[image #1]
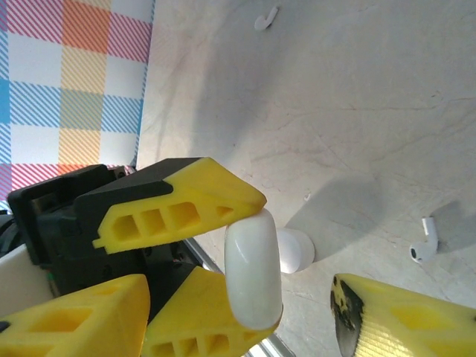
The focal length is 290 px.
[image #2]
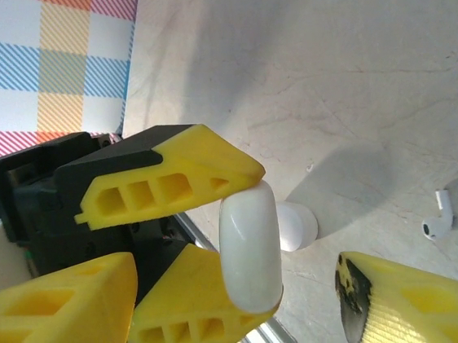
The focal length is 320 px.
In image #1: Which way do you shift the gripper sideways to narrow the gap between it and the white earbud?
right

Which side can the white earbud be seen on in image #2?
right

